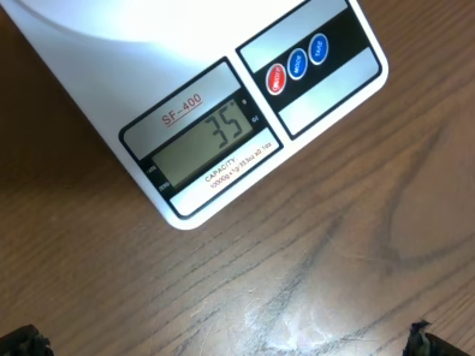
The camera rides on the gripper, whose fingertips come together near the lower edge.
Compared with the fingertips, the scale located at column 208, row 82 sits off to the side by 1.0 centimeters left.
The fingertips would draw level with the scale located at column 208, row 82 after a forward move of 13.5 centimeters.
In the tool frame, the up-or-down offset from the tool line to the scale located at column 208, row 82 is 4.7 centimeters up.
